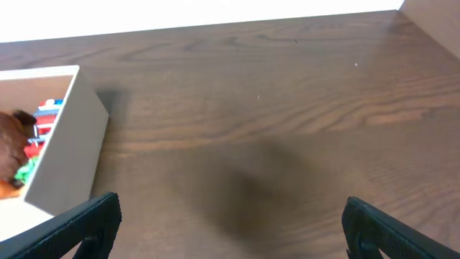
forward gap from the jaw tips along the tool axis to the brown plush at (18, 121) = 22 cm
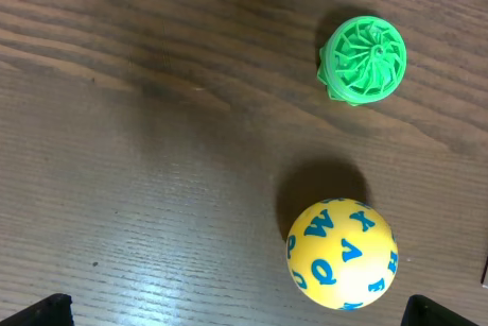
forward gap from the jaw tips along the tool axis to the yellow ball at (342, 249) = 8 cm
